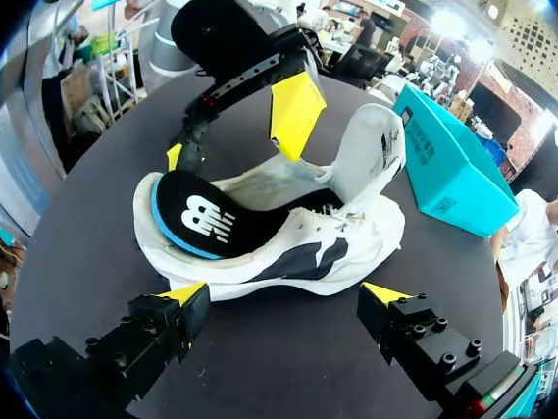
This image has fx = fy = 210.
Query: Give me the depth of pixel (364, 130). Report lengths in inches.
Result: Approx. 5 in
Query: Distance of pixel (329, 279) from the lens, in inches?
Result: Approx. 8 in
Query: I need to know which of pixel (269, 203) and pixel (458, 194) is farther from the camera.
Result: Pixel (458, 194)
